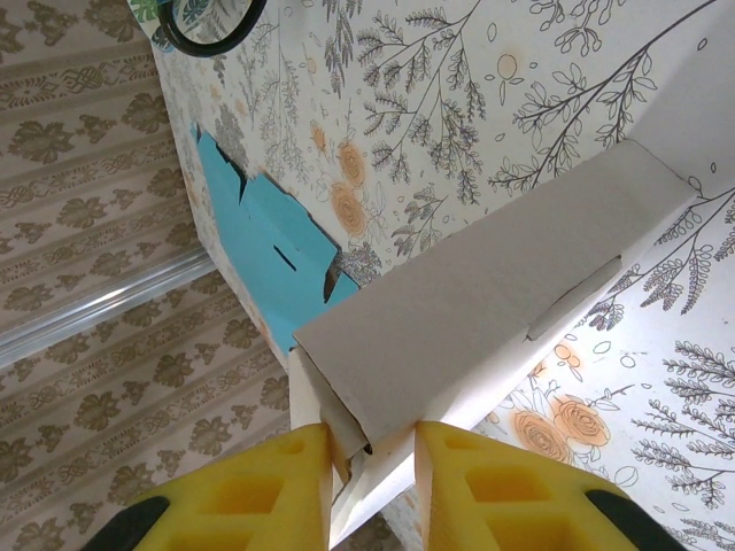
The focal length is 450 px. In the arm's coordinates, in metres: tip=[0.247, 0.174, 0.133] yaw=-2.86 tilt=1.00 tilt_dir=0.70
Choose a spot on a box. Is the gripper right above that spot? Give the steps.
Box: at (440, 338)
Going straight down, the gripper lands at: (388, 437)
Error right in the image ≈ -0.005 m (as if seen from straight overhead; perspective puts the point's pixel right of the landing spot)
Error up in the image ≈ 0.015 m
Image right, in the arm's axes = (cos(yaw), sin(yaw)) = (cos(-2.86), sin(-2.86)) = (-0.961, -0.278)
Image up, in the arm's axes = (-sin(yaw), cos(yaw)) = (0.278, -0.961)
Move = error right × image right + error up × image up = -0.005 × (-0.961, -0.278) + 0.015 × (0.278, -0.961) = (0.009, -0.013) m
Target = tip + move = (0.247, 0.174) + (0.009, -0.013) = (0.256, 0.161) m
Length of the move = √(0.009² + (-0.013)²) = 0.016 m
Lined up (within 0.02 m)? 0.016 < 0.02, so yes
